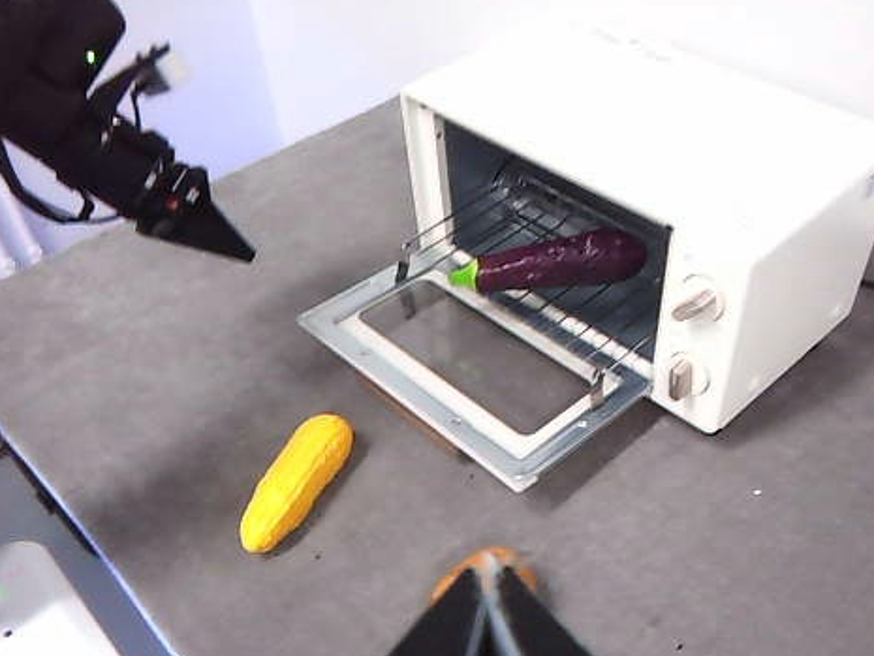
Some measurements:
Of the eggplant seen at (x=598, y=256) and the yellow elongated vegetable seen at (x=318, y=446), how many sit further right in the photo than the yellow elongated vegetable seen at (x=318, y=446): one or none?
One
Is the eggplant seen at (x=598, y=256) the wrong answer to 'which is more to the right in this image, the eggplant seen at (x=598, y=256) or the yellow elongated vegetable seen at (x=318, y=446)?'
No
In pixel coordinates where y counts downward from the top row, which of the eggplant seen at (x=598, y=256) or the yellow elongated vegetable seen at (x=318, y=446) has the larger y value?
The yellow elongated vegetable
